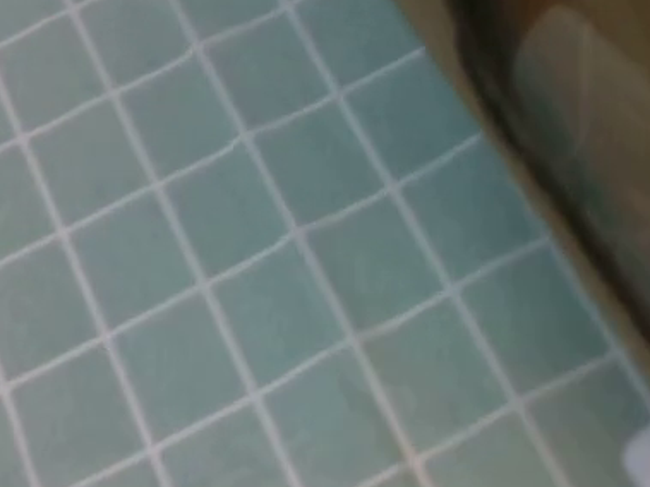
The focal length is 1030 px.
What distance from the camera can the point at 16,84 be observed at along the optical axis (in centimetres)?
44.6

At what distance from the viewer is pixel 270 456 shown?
358 mm

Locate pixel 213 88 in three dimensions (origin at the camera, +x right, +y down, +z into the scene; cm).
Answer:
(-4.5, -6.3, 43.1)

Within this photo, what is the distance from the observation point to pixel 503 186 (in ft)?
1.28

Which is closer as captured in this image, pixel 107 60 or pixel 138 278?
pixel 138 278

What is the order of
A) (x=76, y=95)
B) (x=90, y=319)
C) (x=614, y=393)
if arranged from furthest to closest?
(x=76, y=95) > (x=90, y=319) > (x=614, y=393)

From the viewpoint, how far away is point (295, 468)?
0.35 m

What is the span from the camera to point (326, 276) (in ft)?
1.26

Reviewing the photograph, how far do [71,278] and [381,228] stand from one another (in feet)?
0.39

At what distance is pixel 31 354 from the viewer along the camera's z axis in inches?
15.31

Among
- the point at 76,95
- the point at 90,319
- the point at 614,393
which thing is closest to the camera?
the point at 614,393

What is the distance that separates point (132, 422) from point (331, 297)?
8.4cm

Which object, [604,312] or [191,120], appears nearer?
[604,312]

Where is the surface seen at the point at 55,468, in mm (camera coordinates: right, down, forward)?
(-94, 79, 367)

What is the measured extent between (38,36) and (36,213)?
0.09 metres

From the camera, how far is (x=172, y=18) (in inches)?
17.73

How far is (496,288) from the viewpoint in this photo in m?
0.37

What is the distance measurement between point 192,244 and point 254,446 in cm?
8.5

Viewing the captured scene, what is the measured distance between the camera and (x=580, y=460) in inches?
13.43

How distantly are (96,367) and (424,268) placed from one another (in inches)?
4.93

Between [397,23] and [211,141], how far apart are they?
9.1 cm

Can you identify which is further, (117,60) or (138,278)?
(117,60)

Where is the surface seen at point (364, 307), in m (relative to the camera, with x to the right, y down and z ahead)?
(0.014, 0.024, 0.378)
